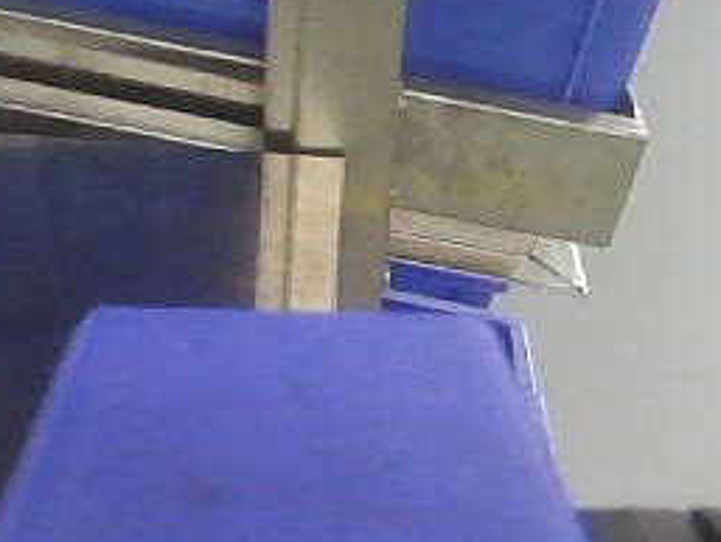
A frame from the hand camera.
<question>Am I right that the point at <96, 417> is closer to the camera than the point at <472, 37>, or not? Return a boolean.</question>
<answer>True</answer>
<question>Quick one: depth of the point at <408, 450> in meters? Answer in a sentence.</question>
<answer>From the lens, the point at <408, 450> is about 0.097 m away.</answer>
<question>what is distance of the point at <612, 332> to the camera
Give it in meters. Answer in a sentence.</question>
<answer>Looking through the camera, the point at <612, 332> is about 1.853 m away.</answer>
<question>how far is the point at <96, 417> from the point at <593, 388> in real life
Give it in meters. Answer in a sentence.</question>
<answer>The Euclidean distance from the point at <593, 388> to the point at <96, 417> measures 1.670 m.</answer>
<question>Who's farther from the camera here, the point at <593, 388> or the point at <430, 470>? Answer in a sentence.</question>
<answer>Between the point at <593, 388> and the point at <430, 470>, the one lying at greater depth is the point at <593, 388>.</answer>
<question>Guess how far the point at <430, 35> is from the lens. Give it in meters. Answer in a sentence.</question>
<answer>Along the camera's viewing axis, the point at <430, 35> is 0.697 m out.</answer>
